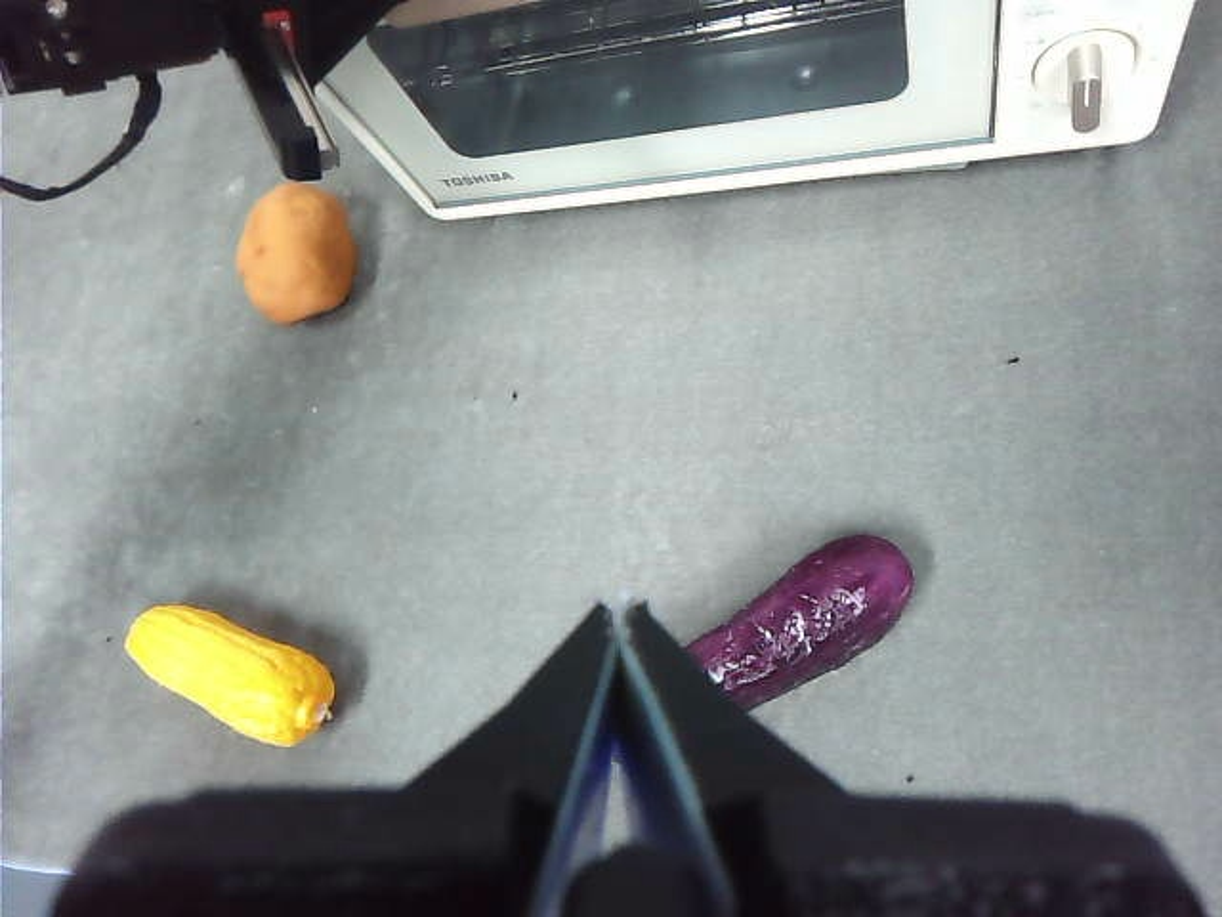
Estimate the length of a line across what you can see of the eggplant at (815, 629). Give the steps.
True size ≈ 3.9 cm
Opposite edges: (779, 581), (841, 663)
Size in pixels = √((841 - 779)² + (663 - 581)²) = 103 px
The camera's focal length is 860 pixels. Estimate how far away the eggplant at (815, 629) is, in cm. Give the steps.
Depth = focal length · true size / size in pixels = 860 · 3.9 / 103 = 32.6 cm
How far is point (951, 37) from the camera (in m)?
0.341
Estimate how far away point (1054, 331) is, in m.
0.388
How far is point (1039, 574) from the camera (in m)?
0.355
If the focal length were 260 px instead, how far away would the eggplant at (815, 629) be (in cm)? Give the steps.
Depth = focal length · true size / size in pixels = 260 · 3.9 / 103 = 9.8 cm
